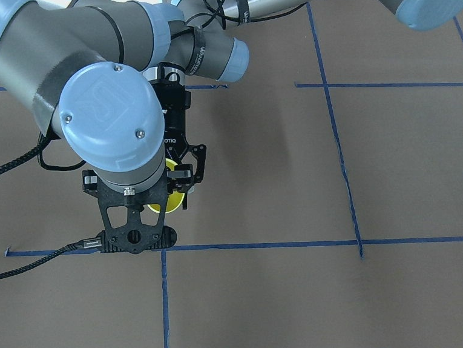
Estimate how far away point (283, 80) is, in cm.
101.9
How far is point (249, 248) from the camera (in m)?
0.842
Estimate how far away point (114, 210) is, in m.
0.863
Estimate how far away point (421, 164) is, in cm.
93.9
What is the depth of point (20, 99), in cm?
35.1
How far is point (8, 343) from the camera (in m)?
0.753
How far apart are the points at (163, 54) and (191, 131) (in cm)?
45.5
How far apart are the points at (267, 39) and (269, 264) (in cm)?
59.0
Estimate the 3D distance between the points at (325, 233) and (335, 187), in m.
0.114
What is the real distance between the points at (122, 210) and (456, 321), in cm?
68.8
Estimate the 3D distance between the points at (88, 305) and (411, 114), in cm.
85.5
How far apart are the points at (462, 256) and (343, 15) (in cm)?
68.0
